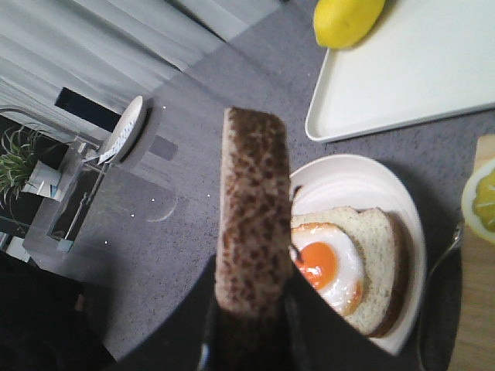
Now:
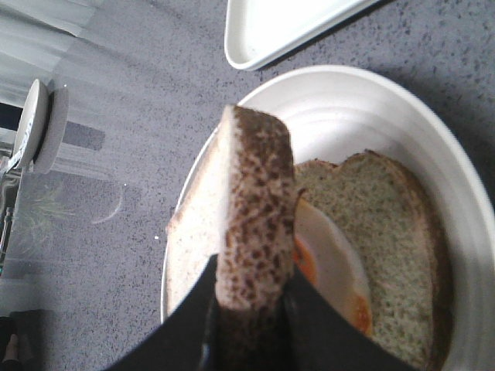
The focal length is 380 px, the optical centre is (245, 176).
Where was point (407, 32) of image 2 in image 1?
[416, 147]
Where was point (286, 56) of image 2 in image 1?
[345, 139]
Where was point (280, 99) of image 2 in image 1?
[335, 167]
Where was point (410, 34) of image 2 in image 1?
[417, 149]
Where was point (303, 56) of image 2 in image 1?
[355, 142]
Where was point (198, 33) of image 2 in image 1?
[287, 104]
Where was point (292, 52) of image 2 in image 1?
[349, 139]
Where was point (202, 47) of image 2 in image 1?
[288, 115]
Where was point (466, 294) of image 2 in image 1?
[408, 288]
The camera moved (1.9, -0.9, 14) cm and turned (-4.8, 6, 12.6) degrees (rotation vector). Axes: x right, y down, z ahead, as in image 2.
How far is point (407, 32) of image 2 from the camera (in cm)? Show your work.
Match in image 1: (416, 147)
Lens distortion: small
Without the rotation = (416, 147) rotated by (4.8, -6, -12.6) degrees = (359, 85)
Disparity in y = 85 - 32 = 53 px
Pixels from centre = 85 - 176 = -91 px
Depth = (focal length × move down - pixels from centre × move ahead) / disparity = (380 × (-0.9) - (-91) × 14) / 53 = (-342 - (-1274)) / 53 = 932 / 53 = 17.6 cm
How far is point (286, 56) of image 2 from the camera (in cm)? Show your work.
Match in image 1: (345, 139)
Lens distortion: small
Without the rotation = (345, 139) rotated by (4.8, -6, -12.6) degrees = (291, 91)
Disparity in y = 91 - 56 = 35 px
Pixels from centre = 91 - 176 = -85 px
Depth = (focal length × move down - pixels from centre × move ahead) / disparity = (380 × (-0.9) - (-85) × 14) / 35 = (-342 - (-1190)) / 35 = 848 / 35 = 24.2 cm
